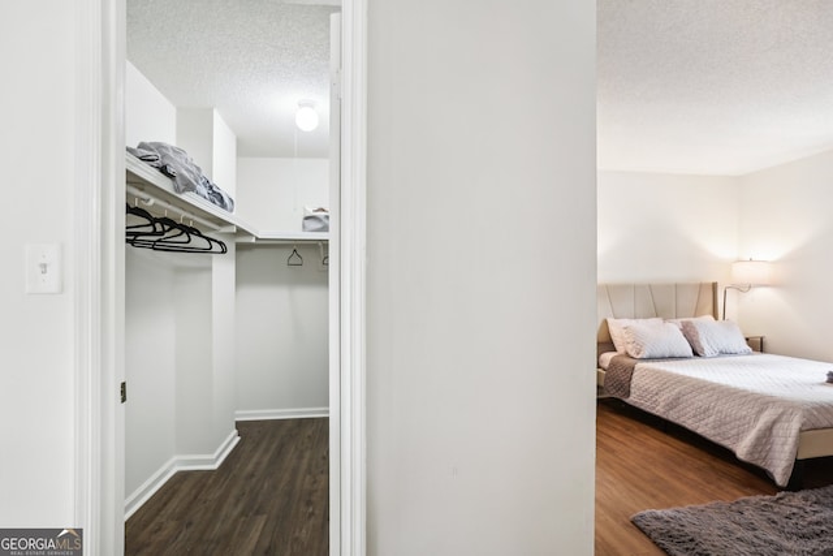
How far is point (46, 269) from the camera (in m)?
0.987
